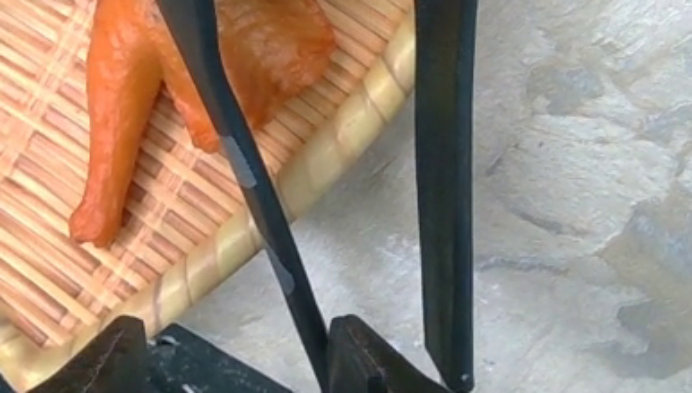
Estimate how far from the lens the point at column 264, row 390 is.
Approximately 21.6 cm.
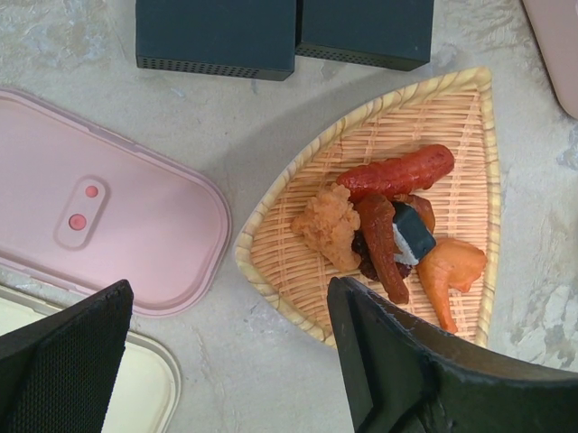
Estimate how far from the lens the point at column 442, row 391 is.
Approximately 7.0 cm.
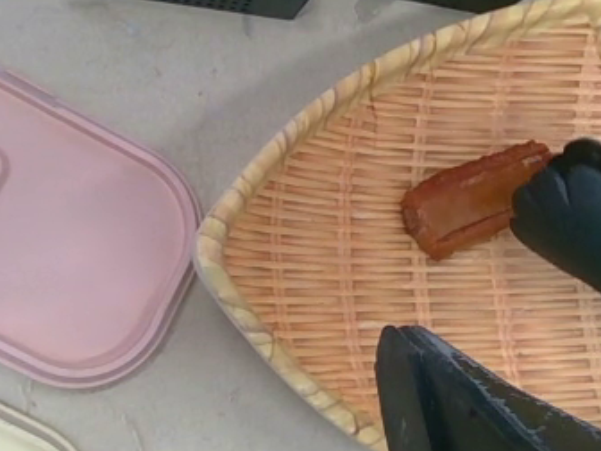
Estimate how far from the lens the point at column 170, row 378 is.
Approximately 31.0 cm.
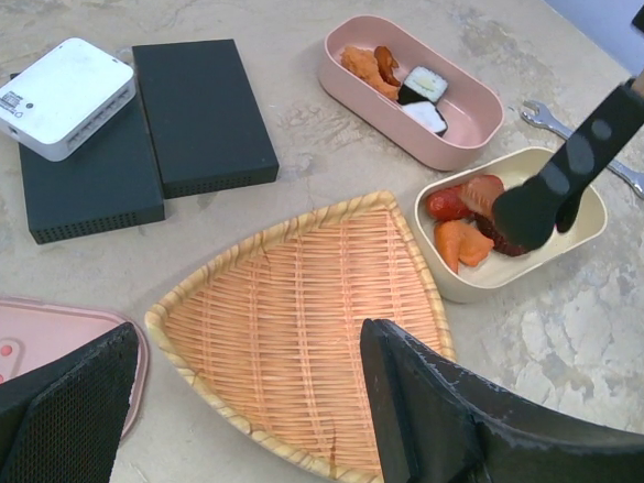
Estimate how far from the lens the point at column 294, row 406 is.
Approximately 32.6 cm.
